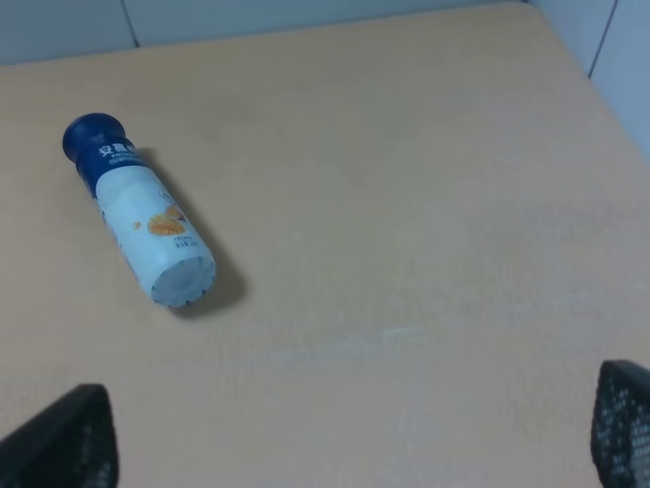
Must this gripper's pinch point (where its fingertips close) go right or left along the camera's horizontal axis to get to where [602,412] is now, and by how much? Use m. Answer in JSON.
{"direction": "right", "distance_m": 0.049}

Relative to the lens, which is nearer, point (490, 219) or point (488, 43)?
point (490, 219)

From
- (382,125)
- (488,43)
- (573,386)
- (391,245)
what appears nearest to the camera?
(573,386)

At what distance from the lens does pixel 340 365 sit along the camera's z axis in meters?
0.403

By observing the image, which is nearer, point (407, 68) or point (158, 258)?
point (158, 258)

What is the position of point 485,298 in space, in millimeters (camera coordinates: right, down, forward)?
(116, 36, 434)

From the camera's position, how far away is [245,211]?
494 mm

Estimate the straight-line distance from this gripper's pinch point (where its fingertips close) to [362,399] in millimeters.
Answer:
276

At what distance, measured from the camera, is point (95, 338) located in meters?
0.420

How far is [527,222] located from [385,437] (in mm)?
211

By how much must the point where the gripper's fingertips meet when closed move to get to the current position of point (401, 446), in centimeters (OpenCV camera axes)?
(4.3, 8.8, 24.7)

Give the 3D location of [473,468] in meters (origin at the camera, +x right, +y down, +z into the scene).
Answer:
(0.088, 0.127, 0.357)

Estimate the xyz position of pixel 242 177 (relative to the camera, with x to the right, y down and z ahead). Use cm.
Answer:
(-6.8, -6.0, 51.9)

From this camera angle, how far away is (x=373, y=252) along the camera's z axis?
0.464 metres

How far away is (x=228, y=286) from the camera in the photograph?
1.463ft

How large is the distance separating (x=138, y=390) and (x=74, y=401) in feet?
1.011

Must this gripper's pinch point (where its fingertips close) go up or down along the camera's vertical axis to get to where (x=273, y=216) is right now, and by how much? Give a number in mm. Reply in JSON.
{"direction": "up", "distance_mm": 56}

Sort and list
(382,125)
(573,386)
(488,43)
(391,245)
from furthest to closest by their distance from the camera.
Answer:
(488,43), (382,125), (391,245), (573,386)

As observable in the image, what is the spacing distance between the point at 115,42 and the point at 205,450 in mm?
451

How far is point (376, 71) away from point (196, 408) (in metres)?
0.381

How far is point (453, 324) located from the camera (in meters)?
0.420

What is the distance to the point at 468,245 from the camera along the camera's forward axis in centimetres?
46.5

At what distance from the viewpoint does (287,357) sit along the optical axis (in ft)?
1.337

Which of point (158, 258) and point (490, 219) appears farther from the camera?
point (490, 219)

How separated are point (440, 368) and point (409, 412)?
0.037 metres

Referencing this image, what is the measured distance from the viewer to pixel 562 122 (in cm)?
55.4

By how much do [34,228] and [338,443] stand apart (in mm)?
295
